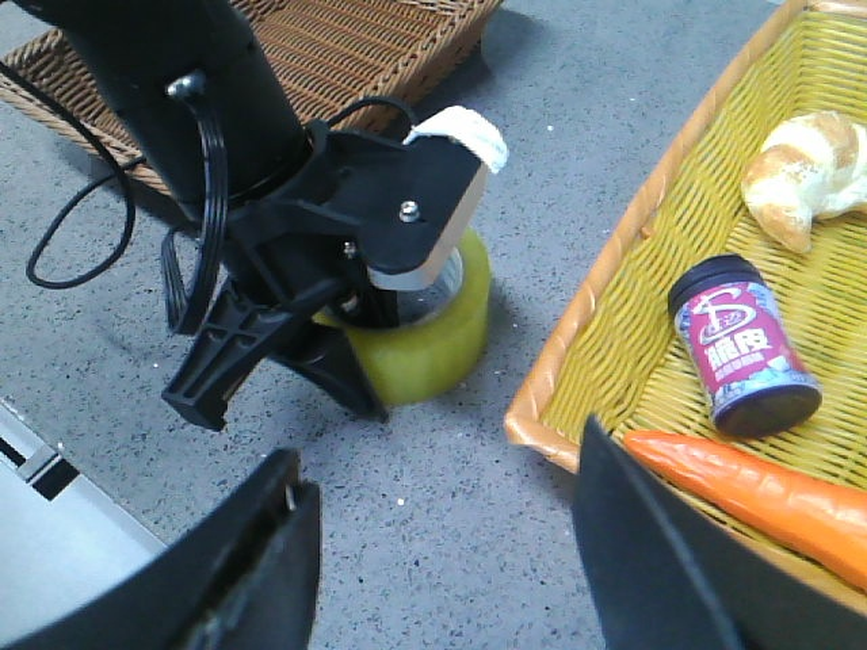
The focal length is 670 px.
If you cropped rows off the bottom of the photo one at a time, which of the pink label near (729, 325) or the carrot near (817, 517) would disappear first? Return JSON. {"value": "the carrot"}
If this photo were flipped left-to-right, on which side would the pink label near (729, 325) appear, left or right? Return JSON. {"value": "left"}
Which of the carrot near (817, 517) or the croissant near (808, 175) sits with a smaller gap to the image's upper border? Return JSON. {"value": "the croissant"}
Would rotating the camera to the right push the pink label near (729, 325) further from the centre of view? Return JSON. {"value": "no"}
